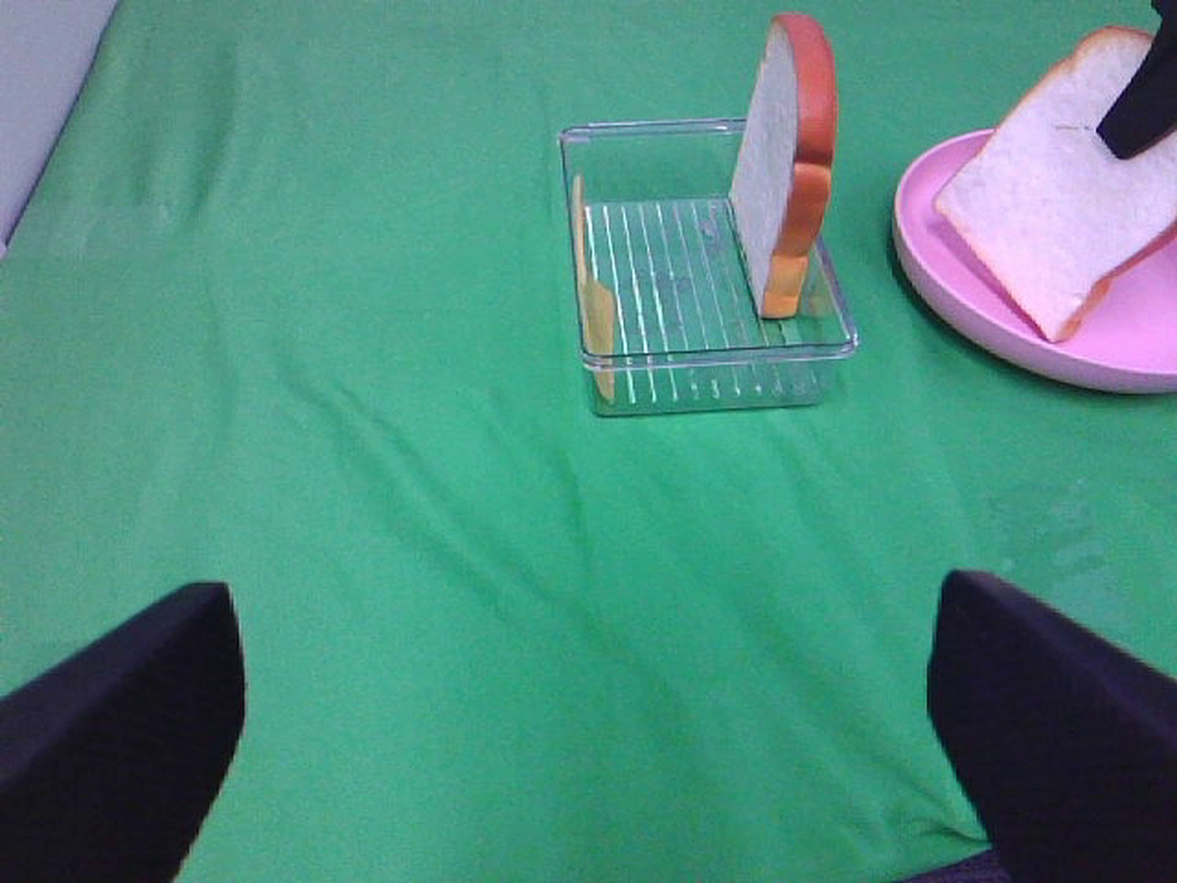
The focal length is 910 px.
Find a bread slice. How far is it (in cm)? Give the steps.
Position in the image: (1056, 212)
Edge pixels: (1015, 108), (1156, 243)
Size in the image = sqrt((1156 - 1015)**2 + (243 - 108)**2) = 195 px
Real size ~ 10.3 cm
Distance = focal length * real size / size in the image = 910 * 10.3 / 195 = 48.1 cm
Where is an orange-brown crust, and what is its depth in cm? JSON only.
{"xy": [811, 192], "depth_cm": 43.9}
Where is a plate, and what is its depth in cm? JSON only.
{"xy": [1122, 350], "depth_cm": 48.3}
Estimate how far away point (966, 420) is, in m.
0.462
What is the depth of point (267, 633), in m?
0.383
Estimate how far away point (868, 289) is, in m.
0.524
